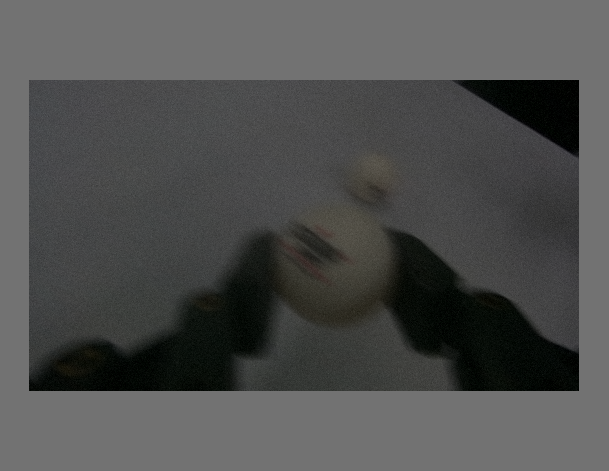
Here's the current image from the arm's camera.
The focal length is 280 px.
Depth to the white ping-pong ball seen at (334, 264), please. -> The white ping-pong ball seen at (334, 264) sits about 0.069m away.
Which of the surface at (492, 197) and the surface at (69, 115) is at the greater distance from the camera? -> The surface at (492, 197) is the farther one.
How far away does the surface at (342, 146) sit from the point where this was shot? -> The surface at (342, 146) sits about 0.284m away.
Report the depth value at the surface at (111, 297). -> It's about 0.162m away.
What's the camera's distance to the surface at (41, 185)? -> Estimated at 0.187m.
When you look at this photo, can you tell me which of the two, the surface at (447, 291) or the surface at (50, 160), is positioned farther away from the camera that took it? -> Farther: the surface at (50, 160)
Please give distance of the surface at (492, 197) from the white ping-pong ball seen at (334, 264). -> 0.304m or so.
